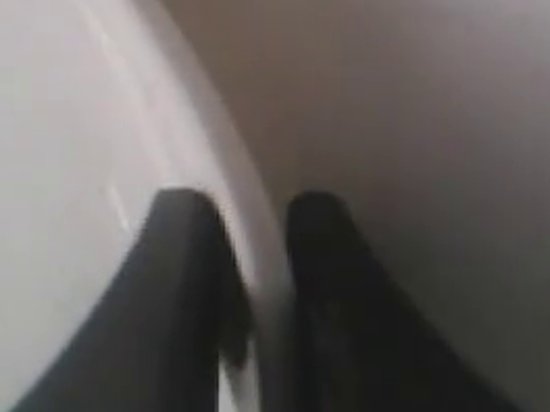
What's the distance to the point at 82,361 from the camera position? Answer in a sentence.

Relative to the camera, the point at 82,361 sits at a depth of 9.5 centimetres.

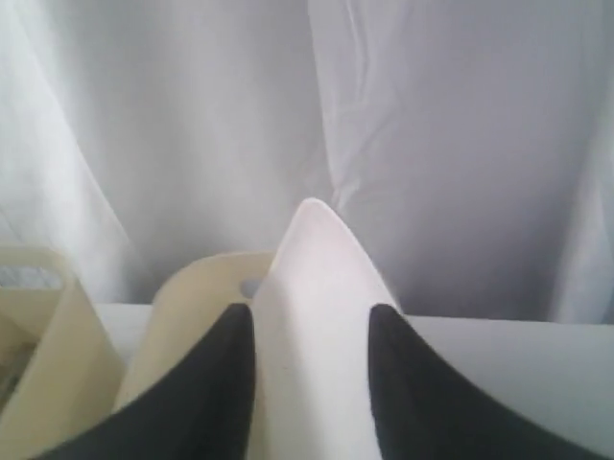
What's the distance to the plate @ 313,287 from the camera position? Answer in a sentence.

Relative to the camera, the plate @ 313,287 sits at a depth of 31.3 centimetres.

